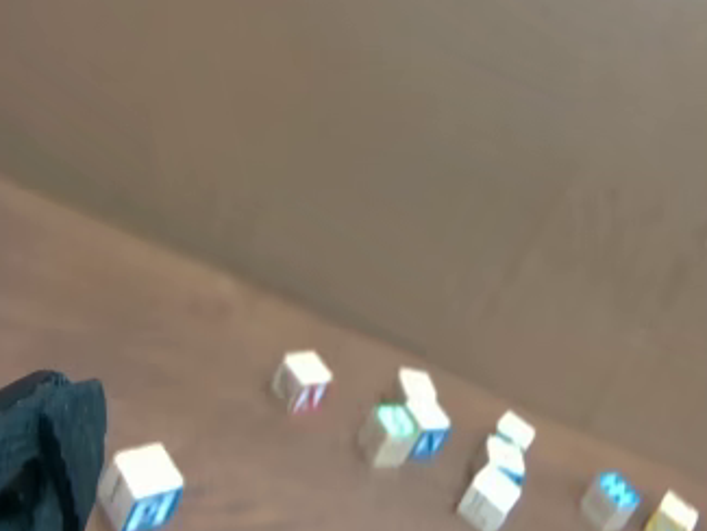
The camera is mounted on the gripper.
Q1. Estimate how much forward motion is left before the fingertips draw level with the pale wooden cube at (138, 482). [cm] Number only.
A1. 19.1

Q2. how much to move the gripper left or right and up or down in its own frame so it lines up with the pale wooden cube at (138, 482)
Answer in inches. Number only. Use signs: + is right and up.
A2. [-6.1, -9.6]

